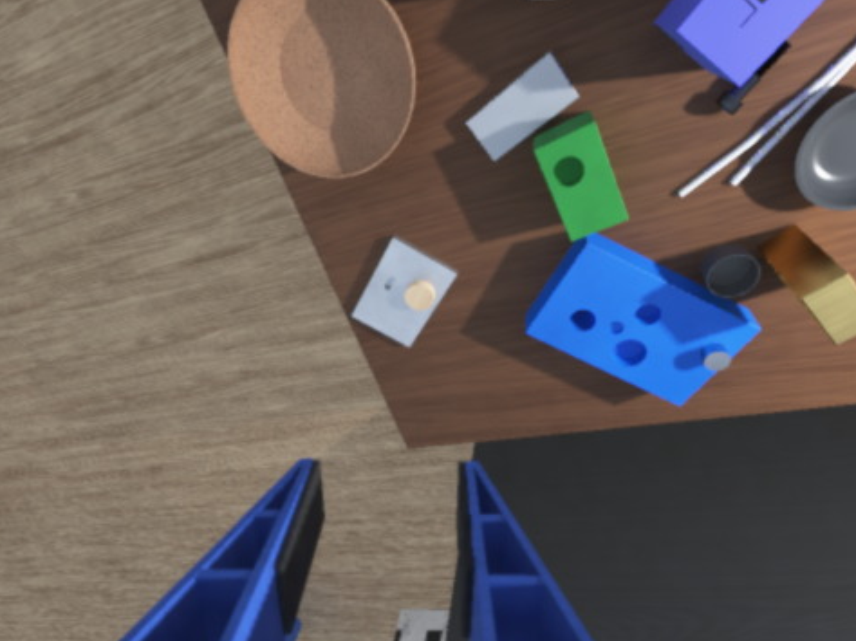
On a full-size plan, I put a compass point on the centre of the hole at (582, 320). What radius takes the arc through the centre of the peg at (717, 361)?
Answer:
roughly 0.110 m
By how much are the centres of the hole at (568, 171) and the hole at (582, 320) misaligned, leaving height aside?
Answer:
roughly 0.128 m
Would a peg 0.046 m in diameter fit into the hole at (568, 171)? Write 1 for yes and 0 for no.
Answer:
0
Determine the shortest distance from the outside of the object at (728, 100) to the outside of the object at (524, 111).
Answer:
roughly 0.090 m
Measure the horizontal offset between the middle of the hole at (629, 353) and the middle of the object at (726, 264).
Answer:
roughly 0.097 m
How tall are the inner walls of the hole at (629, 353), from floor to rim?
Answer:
roughly 0.013 m
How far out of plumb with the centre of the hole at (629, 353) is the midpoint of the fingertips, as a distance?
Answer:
roughly 0.207 m
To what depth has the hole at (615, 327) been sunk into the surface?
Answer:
roughly 0.005 m
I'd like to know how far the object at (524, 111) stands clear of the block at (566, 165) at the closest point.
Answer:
roughly 0.005 m
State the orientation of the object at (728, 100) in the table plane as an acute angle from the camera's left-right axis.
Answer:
roughly 59°
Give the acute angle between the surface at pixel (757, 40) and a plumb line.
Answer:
roughly 90°
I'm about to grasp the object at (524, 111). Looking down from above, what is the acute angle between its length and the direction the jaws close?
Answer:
roughly 41°
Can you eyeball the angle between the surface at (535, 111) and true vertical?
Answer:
roughly 90°
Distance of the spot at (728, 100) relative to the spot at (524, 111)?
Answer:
roughly 0.132 m
